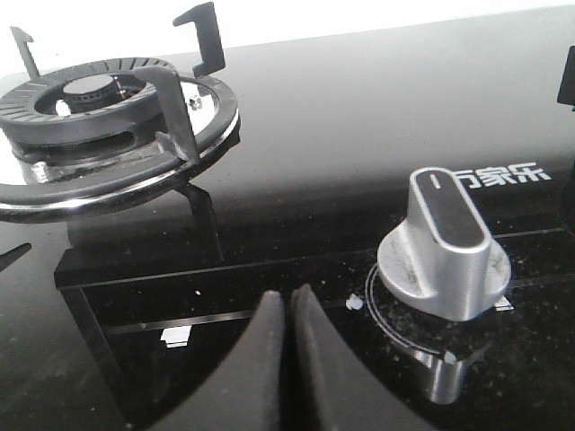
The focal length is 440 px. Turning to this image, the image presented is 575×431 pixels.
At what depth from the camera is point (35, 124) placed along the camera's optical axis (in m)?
0.31

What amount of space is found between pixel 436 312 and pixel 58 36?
57.8 cm

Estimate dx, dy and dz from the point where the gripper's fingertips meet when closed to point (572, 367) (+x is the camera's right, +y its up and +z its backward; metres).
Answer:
(0.097, -0.025, -0.034)

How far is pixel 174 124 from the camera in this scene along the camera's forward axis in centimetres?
27.8

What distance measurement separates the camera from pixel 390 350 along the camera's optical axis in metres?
0.16

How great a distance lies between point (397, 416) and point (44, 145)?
0.32 m

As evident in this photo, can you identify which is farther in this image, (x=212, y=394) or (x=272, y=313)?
(x=272, y=313)

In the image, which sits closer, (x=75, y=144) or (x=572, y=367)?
(x=572, y=367)

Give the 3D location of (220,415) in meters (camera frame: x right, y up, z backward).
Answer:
(-0.010, -0.031, -0.064)

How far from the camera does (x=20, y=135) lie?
318 mm

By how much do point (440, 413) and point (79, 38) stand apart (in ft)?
1.92

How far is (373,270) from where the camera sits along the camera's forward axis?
0.20 m

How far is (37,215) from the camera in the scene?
0.27m

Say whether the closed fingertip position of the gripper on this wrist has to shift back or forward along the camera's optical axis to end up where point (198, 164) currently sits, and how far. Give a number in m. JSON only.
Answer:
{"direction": "forward", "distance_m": 0.181}

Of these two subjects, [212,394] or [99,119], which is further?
[99,119]

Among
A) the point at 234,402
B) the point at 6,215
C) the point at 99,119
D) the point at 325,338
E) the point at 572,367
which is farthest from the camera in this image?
the point at 99,119

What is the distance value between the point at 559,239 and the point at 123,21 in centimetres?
53.1

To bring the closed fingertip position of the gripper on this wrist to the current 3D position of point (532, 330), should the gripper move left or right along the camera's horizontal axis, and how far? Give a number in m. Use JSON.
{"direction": "right", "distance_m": 0.091}

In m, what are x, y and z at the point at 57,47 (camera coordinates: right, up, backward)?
(-0.289, 0.189, -0.562)

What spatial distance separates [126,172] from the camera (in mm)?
277

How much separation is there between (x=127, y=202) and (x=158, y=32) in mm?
367

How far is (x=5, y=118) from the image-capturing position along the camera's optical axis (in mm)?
325

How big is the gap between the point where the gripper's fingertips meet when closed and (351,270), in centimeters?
8.9

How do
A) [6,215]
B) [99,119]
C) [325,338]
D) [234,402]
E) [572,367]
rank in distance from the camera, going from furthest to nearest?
[99,119] > [6,215] > [572,367] > [325,338] > [234,402]

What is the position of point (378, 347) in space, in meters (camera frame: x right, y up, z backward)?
(0.032, -0.053, -0.159)

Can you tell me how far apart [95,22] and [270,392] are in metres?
0.59

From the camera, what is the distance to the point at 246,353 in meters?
0.08
